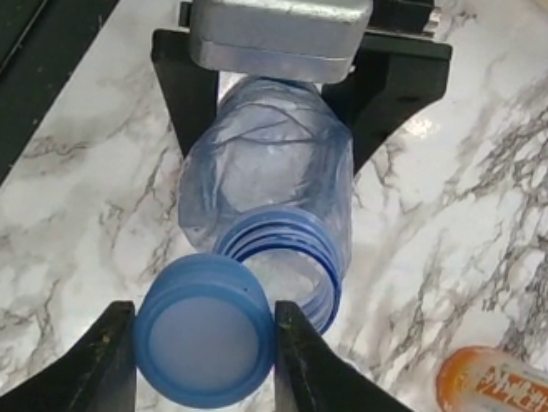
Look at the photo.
Suppose the blue cap at (x=205, y=321) slid a tiny bit right within the picture. Would its on-screen distance from the orange-liquid bottle at (x=487, y=391) grow?
A. no
B. yes
A. no
Suppose the image were accidentally flipped horizontally. Would the blue cap at (x=205, y=321) then show up to the right or left of the orange-liquid bottle at (x=487, y=391)?
A. left
B. right
B. right
Compared with the blue cap at (x=205, y=321), does the orange-liquid bottle at (x=487, y=391) need the focus ring turned more toward minimum focus?
A. no
B. yes
A. no
When rendering a z-buffer whose values increase with distance from the camera, which has the larger value, the orange-liquid bottle at (x=487, y=391) or the blue cap at (x=205, y=321)?
A. the orange-liquid bottle
B. the blue cap
A. the orange-liquid bottle
